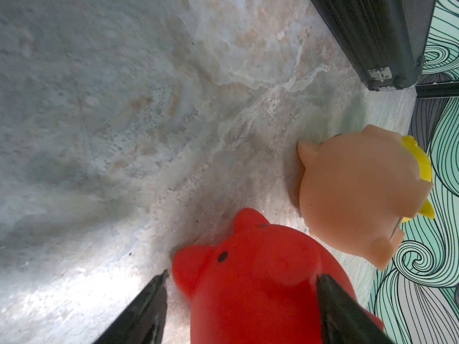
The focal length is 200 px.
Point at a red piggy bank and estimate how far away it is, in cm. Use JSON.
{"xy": [245, 282], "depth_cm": 9.6}
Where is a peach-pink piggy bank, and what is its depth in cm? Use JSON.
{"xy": [363, 187], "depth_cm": 16.6}
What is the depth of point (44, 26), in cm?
8.7
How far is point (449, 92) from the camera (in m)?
0.615
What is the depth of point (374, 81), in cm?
29.9
